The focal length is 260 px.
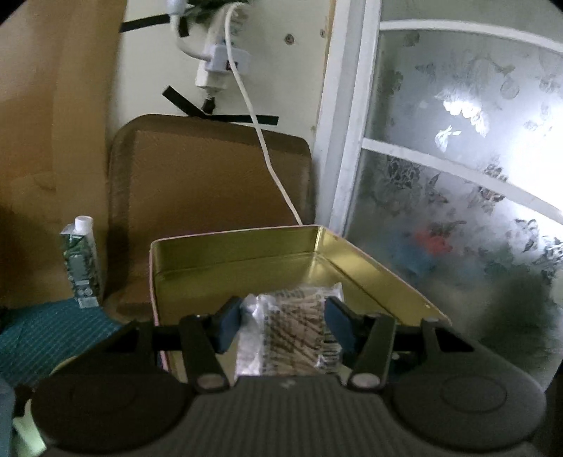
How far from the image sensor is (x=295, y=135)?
19.66 inches

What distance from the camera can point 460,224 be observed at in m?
0.368

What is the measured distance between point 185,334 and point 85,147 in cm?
35.2

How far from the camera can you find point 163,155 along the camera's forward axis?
33.9 centimetres

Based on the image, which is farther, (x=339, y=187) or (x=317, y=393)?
(x=339, y=187)

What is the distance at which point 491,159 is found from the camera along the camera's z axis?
300 millimetres

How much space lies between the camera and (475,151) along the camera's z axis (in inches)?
12.60

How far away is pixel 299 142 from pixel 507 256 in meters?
0.414

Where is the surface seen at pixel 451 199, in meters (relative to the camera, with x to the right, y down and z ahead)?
(0.273, -0.070, 0.373)

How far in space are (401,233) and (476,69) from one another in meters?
0.342

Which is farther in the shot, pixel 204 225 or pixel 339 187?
pixel 339 187

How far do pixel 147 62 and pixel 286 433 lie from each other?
43.5cm

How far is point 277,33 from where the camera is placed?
0.373m

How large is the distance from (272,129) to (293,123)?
51mm

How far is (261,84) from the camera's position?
1.337ft

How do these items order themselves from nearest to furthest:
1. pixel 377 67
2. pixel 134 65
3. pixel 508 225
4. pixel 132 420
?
1. pixel 132 420
2. pixel 134 65
3. pixel 508 225
4. pixel 377 67

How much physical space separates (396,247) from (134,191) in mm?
471

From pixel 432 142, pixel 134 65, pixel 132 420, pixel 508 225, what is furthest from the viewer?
pixel 432 142

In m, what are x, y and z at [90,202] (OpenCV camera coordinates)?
(-0.294, -0.058, 0.307)

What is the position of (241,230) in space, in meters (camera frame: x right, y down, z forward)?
(-0.073, -0.017, 0.410)

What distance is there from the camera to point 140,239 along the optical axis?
0.365 m

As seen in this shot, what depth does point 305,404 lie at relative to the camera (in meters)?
0.050

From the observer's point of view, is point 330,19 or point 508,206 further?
point 330,19
